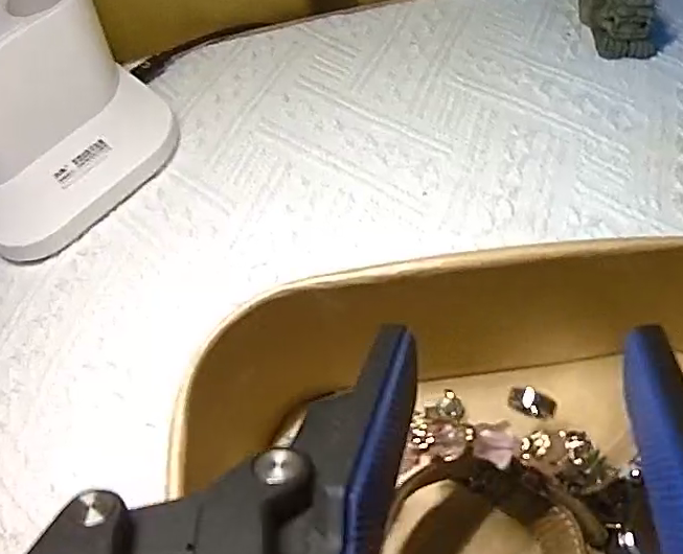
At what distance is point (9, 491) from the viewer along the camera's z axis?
194 millimetres

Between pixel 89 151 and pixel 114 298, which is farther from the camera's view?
pixel 89 151

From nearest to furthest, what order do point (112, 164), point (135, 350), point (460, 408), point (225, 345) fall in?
point (225, 345)
point (460, 408)
point (135, 350)
point (112, 164)

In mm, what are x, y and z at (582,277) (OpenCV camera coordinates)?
(63, 1, 162)

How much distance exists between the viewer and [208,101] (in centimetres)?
29.8

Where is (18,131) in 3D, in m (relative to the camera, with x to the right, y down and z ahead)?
(-0.146, -0.056, 0.253)

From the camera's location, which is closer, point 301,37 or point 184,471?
point 184,471

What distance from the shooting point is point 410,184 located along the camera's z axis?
0.252 metres

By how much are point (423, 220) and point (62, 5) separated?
177 mm

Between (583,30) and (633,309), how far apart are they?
0.628ft

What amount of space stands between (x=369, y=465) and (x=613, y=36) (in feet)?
0.869

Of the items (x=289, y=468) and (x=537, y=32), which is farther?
(x=537, y=32)

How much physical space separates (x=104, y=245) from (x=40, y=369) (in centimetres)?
5.9

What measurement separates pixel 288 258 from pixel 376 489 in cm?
15.4

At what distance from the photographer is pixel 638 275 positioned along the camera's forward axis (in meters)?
0.162

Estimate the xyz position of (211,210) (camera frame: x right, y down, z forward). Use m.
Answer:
(-0.053, -0.025, 0.256)

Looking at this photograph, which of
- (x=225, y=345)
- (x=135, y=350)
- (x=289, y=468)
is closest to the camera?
(x=289, y=468)

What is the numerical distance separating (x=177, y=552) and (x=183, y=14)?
0.296 metres

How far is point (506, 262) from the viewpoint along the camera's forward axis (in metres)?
0.158

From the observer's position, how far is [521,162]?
0.825 feet

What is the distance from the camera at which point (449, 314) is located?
0.562 ft

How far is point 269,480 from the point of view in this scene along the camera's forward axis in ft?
0.279

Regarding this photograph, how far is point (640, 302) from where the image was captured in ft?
0.558
